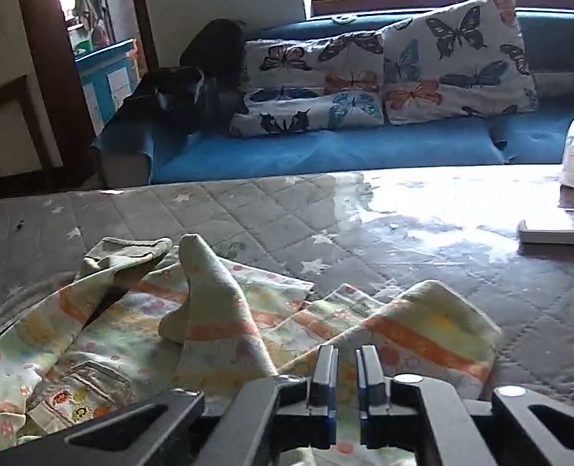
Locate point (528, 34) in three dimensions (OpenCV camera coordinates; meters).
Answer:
(0.948, -0.813, 1.598)

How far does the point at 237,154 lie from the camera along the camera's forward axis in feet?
5.30

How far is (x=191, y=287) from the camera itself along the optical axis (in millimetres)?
340

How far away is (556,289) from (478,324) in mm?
96

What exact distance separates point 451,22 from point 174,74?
1064mm

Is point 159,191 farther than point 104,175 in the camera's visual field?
No

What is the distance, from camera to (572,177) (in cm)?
43.2

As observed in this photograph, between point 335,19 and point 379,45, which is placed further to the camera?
point 335,19

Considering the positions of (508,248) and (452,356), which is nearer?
(452,356)

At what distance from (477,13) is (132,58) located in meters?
3.00

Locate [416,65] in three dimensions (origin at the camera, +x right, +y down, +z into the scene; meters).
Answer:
(0.487, -0.654, 1.696)

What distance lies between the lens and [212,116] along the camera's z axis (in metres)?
1.77

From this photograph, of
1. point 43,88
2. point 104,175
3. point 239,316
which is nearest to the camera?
point 239,316

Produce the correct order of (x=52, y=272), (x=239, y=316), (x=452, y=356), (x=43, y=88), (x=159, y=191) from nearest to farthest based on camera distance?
(x=452, y=356)
(x=239, y=316)
(x=52, y=272)
(x=159, y=191)
(x=43, y=88)

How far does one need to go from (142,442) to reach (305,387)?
41 millimetres

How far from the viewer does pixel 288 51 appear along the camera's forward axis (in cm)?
183.7

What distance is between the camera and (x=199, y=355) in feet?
1.00

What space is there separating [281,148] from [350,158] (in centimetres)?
27.3

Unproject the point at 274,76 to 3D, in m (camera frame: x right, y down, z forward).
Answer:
(-0.060, -0.641, 1.868)

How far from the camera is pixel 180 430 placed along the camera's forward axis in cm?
7.7

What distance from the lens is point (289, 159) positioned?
1.50 meters

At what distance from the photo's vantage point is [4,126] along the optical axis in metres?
2.63

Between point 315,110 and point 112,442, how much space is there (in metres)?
1.71
